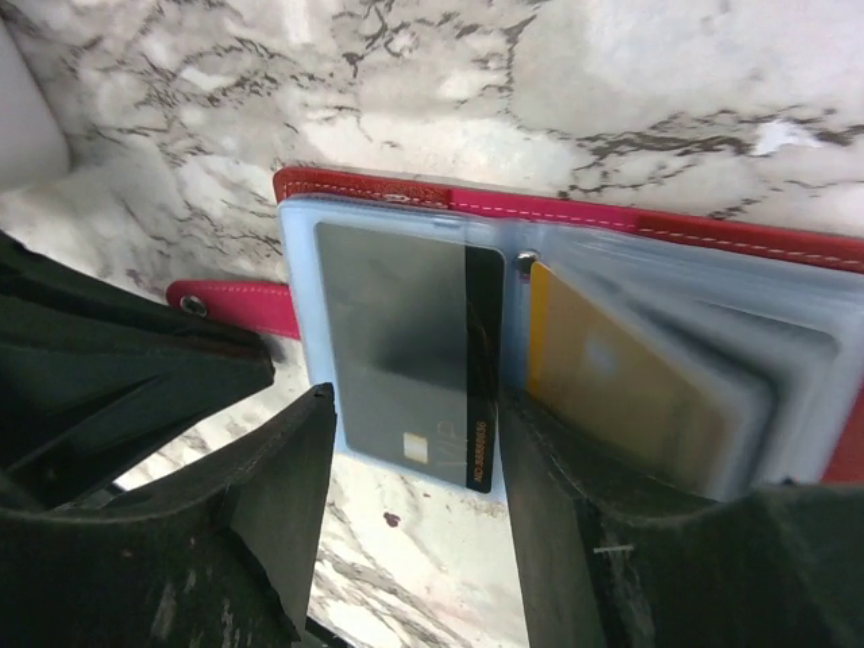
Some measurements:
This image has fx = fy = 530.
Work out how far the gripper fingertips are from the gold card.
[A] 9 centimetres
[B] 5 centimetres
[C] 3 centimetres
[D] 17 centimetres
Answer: [B]
